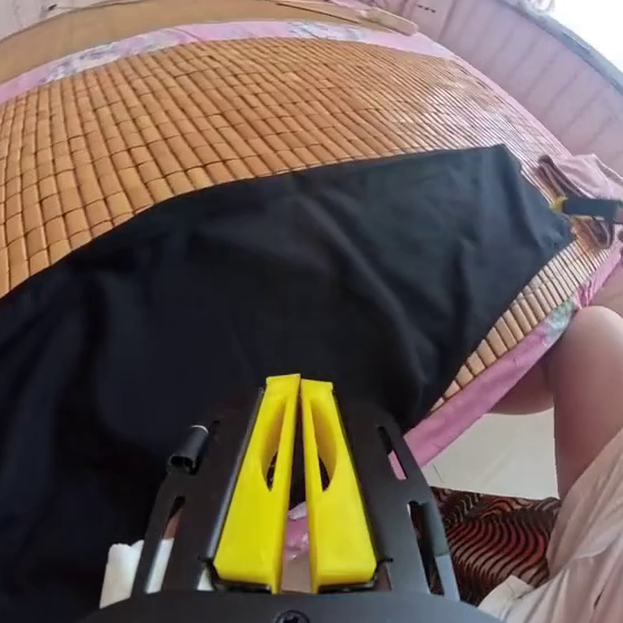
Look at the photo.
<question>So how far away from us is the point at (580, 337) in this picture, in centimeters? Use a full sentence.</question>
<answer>Along the camera's viewing axis, the point at (580, 337) is 40.4 centimeters out.</answer>
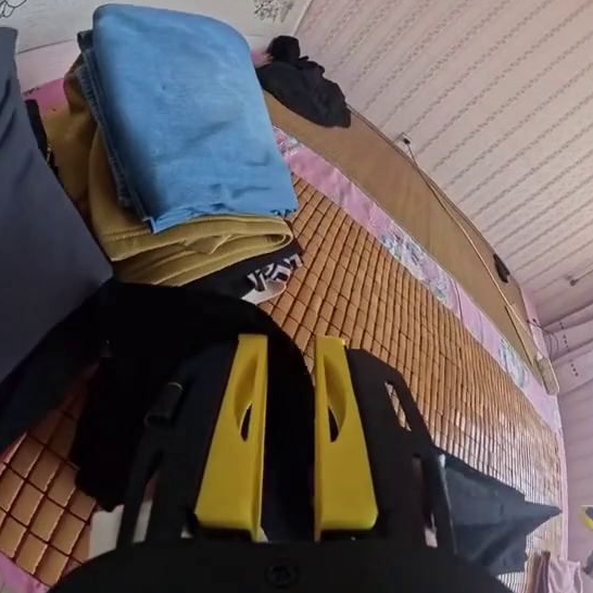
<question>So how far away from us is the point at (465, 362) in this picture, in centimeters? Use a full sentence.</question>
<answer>Along the camera's viewing axis, the point at (465, 362) is 76.4 centimeters out.</answer>
